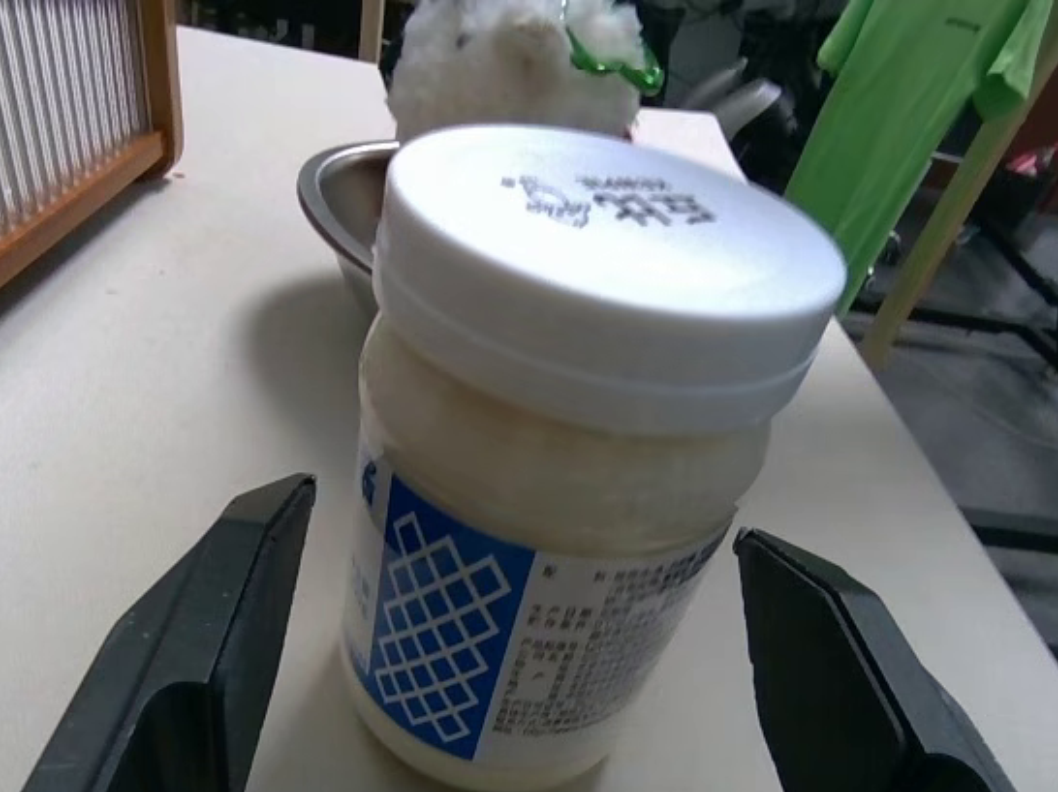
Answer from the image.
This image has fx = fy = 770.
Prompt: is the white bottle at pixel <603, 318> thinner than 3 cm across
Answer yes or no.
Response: No

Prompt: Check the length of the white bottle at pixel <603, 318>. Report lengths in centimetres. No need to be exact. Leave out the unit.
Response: 11

